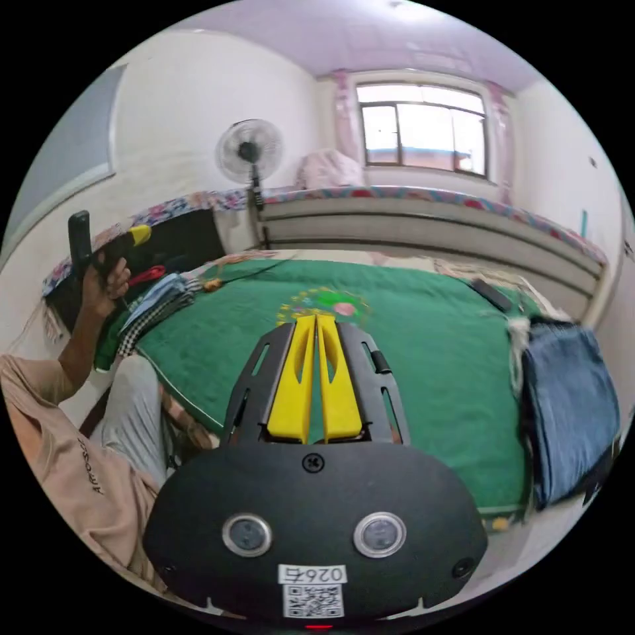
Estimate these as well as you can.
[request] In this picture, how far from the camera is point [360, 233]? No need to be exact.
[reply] 56 inches
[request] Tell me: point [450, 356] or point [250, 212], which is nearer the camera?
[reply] Point [450, 356]
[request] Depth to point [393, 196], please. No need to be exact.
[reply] 44 inches
